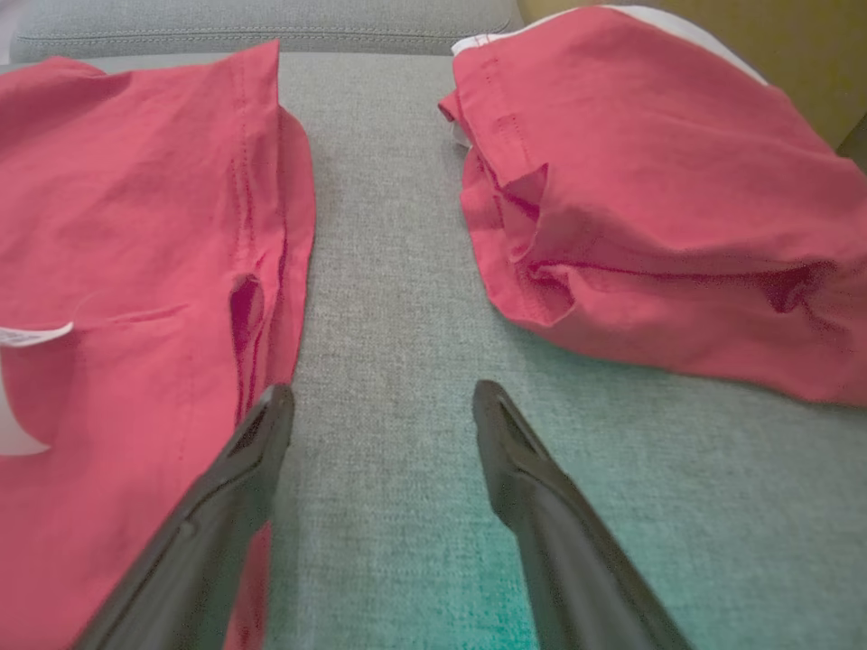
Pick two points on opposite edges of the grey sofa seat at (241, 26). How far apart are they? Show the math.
Physical size: about 50.4 cm
Endpoints: (17, 31), (520, 21)
Size in pixels = sqrt((520 - 17)^2 + (31 - 21)^2) = 503 px
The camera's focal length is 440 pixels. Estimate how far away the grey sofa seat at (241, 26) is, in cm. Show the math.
Distance = focal length * physical size / size in pixels = 440 * 50.4 / 503 = 44.1 cm
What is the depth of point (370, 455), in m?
0.118
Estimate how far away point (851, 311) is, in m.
0.120
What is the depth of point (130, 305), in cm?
13.6
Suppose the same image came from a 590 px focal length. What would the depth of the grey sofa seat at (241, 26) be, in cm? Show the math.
Distance = focal length * physical size / size in pixels = 590 * 50.4 / 503 = 59.1 cm
